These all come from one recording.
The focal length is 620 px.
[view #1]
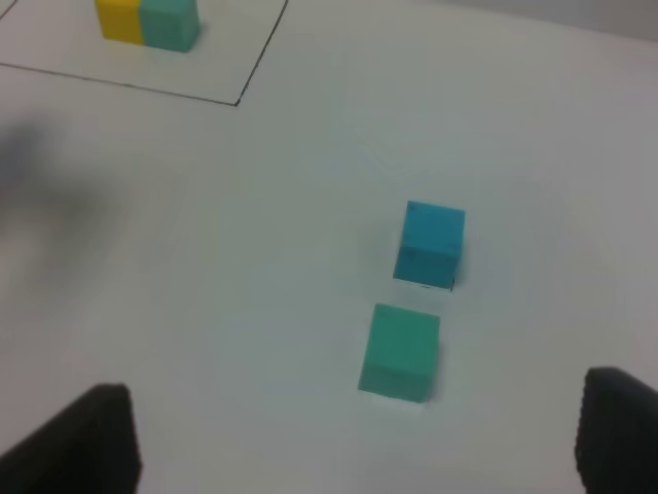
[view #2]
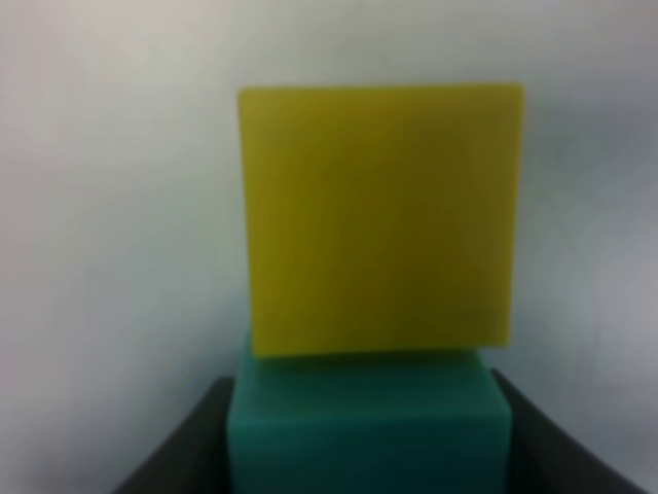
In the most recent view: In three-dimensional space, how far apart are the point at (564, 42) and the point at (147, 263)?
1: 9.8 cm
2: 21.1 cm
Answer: 1
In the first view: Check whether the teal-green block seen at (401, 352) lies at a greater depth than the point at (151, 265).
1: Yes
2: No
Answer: 2
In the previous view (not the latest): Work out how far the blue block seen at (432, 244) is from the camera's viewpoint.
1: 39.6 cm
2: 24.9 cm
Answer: 1
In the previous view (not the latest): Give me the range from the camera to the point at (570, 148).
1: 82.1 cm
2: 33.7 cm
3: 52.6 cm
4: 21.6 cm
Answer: 3
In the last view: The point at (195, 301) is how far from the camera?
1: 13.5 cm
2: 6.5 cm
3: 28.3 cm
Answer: 1
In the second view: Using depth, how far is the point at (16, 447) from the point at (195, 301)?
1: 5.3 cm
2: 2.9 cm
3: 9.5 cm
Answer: 1
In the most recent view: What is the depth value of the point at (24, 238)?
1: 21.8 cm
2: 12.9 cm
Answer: 2
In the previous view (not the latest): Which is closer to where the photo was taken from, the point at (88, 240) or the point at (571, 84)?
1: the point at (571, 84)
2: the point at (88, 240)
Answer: 2
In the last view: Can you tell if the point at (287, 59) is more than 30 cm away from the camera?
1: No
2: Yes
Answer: 1
